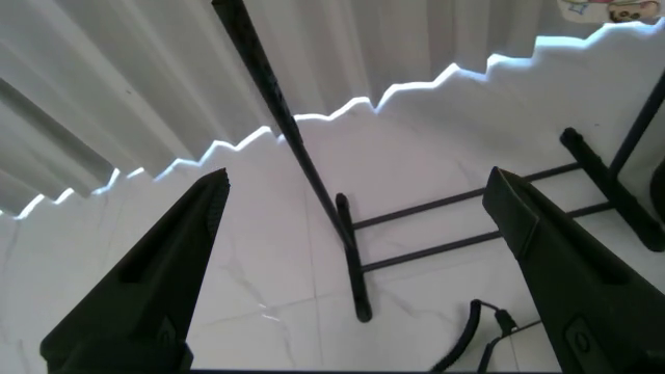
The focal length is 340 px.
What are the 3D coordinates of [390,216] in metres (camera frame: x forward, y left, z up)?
(1.014, -0.180, -0.086)

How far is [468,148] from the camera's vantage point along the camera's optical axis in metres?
1.09

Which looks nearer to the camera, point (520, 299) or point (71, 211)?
point (520, 299)

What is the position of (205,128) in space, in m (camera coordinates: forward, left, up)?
(1.319, 0.489, 0.233)

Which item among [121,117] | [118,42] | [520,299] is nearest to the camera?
[520,299]

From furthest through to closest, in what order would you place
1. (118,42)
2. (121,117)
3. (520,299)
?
(121,117), (118,42), (520,299)

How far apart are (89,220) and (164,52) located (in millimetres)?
745

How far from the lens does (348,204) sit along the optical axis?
3.543ft

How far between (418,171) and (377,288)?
0.40 meters

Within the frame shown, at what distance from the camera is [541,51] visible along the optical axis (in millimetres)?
1219

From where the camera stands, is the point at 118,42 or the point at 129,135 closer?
the point at 118,42

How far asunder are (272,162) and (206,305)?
0.54m

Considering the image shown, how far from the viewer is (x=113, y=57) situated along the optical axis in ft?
3.42

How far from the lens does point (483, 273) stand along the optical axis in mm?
849

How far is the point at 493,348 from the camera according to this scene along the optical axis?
750mm

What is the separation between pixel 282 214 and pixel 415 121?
1.879 feet

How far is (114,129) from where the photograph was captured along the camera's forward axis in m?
1.24

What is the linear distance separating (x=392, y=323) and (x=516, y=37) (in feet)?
3.42

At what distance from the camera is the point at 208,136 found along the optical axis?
1.35 m

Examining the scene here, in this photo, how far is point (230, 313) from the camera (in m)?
0.96

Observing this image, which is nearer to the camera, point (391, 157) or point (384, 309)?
point (384, 309)

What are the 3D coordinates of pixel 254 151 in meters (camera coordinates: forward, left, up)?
(1.308, 0.295, 0.142)

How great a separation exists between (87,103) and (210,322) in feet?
2.79
